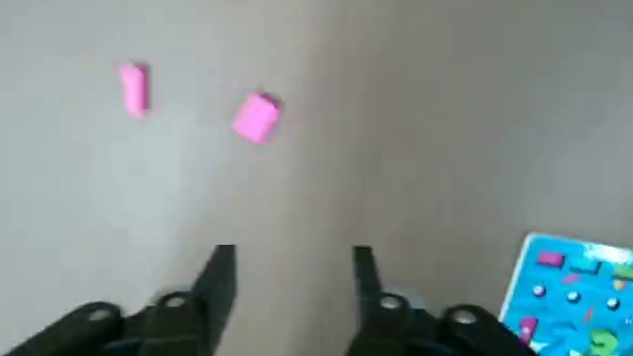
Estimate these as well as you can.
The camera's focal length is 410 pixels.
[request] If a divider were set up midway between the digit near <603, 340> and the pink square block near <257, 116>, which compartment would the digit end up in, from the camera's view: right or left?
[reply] Right
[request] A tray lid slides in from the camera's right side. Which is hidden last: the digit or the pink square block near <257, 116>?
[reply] The pink square block
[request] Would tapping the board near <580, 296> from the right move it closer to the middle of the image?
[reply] Yes
